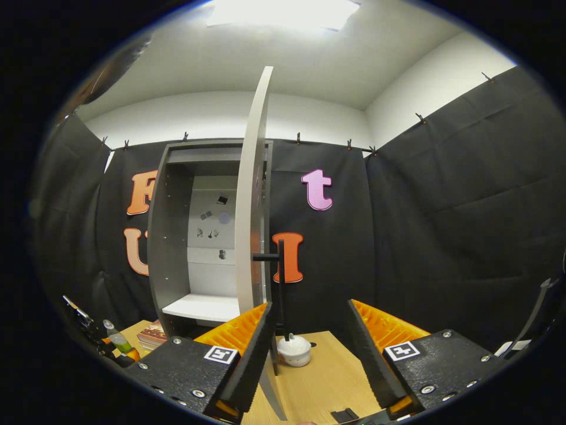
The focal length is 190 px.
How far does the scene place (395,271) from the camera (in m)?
0.67

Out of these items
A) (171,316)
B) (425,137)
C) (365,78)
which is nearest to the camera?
(171,316)

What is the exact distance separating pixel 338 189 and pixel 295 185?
0.20 metres

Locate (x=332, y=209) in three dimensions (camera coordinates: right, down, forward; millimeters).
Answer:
(218, -14, 815)

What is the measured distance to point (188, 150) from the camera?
48.9cm

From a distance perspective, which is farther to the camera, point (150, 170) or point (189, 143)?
point (150, 170)

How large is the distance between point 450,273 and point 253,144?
0.72 metres

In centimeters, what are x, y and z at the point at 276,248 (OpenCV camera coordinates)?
(-2.9, 16.3, 74.8)

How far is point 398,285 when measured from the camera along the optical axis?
0.63 metres

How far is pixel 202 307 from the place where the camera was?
1.556ft

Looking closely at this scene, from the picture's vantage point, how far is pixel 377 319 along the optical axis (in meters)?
0.09

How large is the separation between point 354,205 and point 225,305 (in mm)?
714

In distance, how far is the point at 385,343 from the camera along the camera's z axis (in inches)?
2.67

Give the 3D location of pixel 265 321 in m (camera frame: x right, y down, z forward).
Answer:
(-0.015, 0.088, 0.114)

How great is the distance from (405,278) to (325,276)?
0.35 metres

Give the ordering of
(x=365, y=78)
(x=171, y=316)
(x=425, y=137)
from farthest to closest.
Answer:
(x=365, y=78) > (x=425, y=137) > (x=171, y=316)

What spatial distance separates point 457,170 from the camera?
1.448ft

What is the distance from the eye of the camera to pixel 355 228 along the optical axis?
0.81 m

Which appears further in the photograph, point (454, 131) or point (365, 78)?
point (365, 78)

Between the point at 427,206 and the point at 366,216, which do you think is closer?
the point at 427,206

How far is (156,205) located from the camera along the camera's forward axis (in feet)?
1.52

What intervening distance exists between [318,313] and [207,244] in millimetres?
568

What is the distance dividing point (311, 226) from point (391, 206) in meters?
0.39
